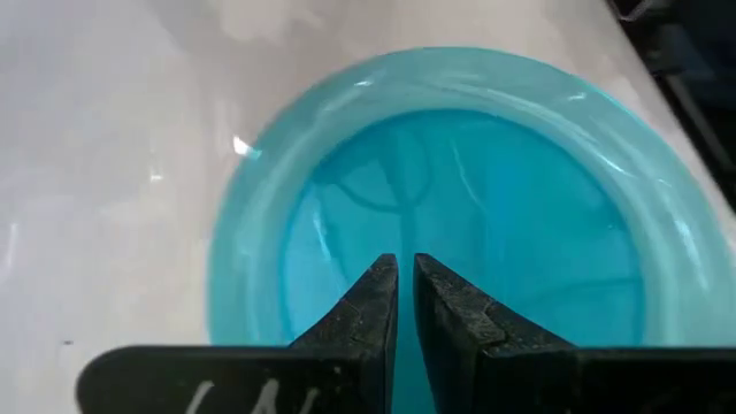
If I drew a straight line from the cyan plate at column 460, row 196 to the point at column 213, row 360, how long would it be? Use centimetres. Leave out the unit.

11.7

How much more distant than the point at column 231, row 332 is the point at column 193, row 25? Use centimetres. Leave out the unit.

4.2

What's farther from the viewpoint: the cyan plate at column 460, row 196 or the point at column 213, row 360?

cyan plate at column 460, row 196

Give the depth of the point at column 473, row 192 relative to the camera. Use centimetres. Leave out the unit.

14.1

distance the point at column 162, row 168 and the point at column 327, row 259
Use centimetres. Leave out the unit.

7.2

From this vantage point, how far off is the point at column 162, row 168? Use centimetres. Leave out the unit.

14.0

